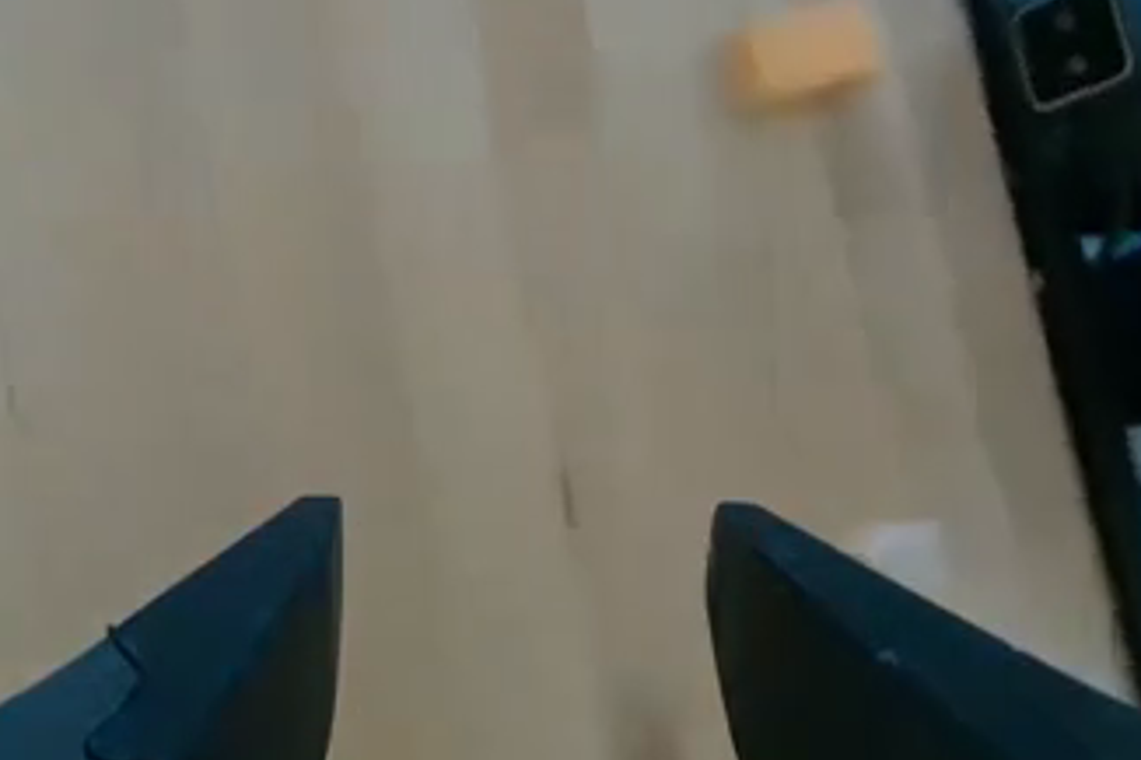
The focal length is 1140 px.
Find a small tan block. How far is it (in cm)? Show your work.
Position in the image: (803, 57)
Edge pixels: (788, 16), (815, 99)
Size in the image = √((815 − 788)² + (99 − 16)²) = 87 px
Real size ≈ 3.4 cm
Distance from the camera = focal length × real size / size in the image = 1140 × 3.4 / 87 = 44.6 cm
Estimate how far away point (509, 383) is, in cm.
37.4
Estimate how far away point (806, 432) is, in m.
0.413
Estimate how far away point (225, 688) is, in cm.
6.8
